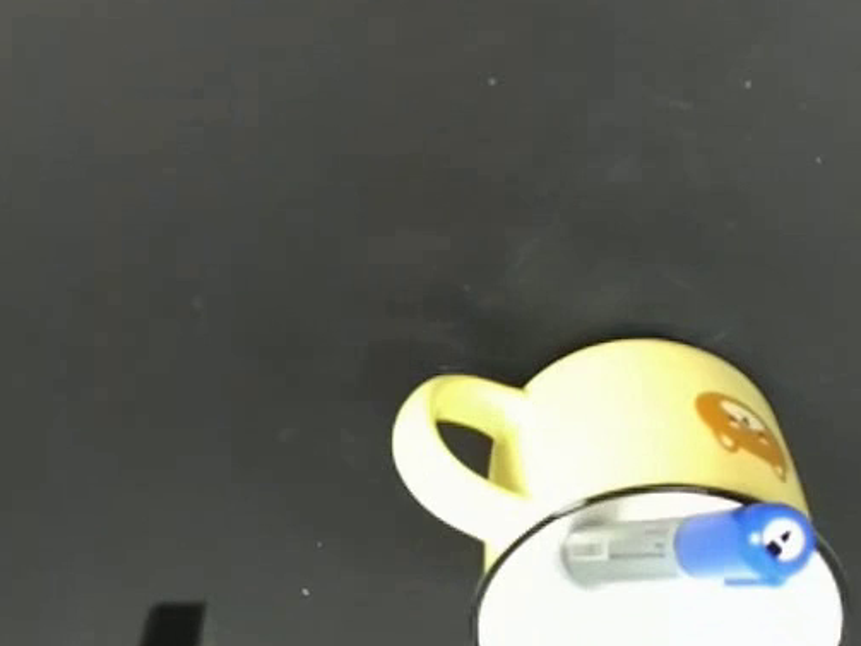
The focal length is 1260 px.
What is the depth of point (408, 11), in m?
0.324
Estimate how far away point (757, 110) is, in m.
0.330
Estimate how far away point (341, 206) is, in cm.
36.0
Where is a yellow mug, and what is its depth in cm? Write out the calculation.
Pixel: (635, 417)
Opposite edges: (402, 479), (773, 415)
Span in the image = √((773 - 402)² + (479 - 415)²) = 376 px
Actual span ≈ 10.7 cm
Distance = focal length × actual span / span in the image = 1260 × 10.7 / 376 = 35.9 cm
